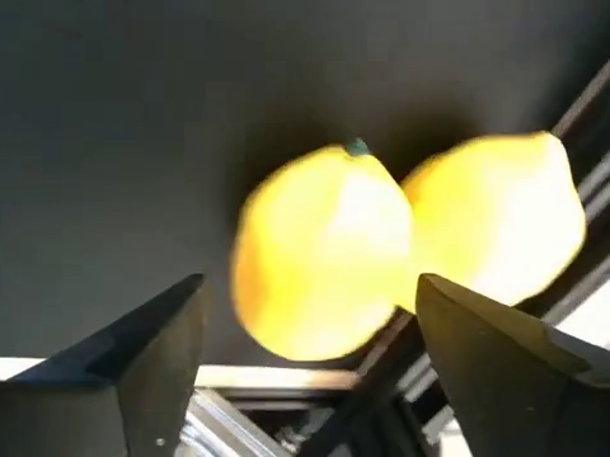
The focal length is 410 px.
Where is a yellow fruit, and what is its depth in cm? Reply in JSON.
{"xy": [320, 251], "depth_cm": 11.1}
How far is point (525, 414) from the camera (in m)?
0.067
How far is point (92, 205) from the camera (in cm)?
13.1
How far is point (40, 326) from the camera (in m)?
0.159
